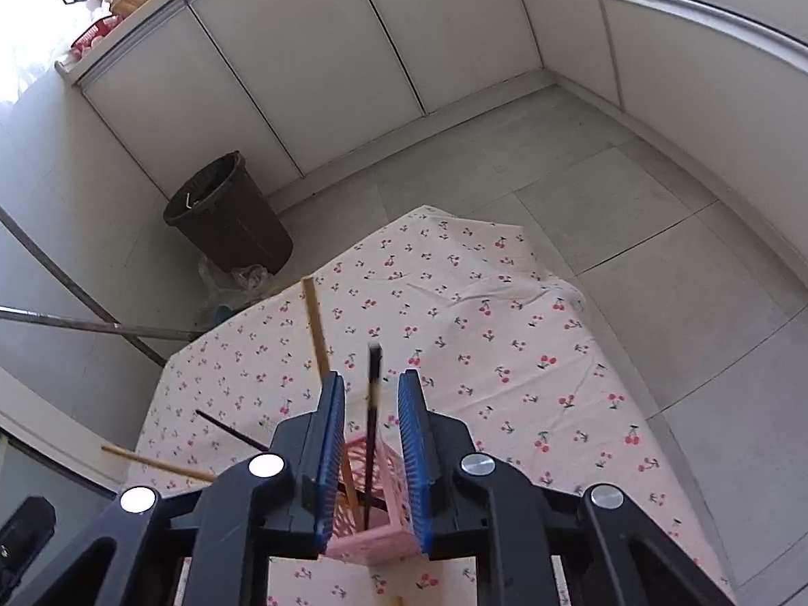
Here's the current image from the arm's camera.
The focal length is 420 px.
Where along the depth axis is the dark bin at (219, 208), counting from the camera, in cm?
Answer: Approximately 93.7 centimetres.
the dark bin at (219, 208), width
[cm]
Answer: 21.6 centimetres
